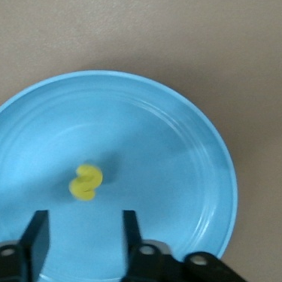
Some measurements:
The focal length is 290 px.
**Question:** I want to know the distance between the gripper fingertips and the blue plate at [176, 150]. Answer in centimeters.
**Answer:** 9.0 cm

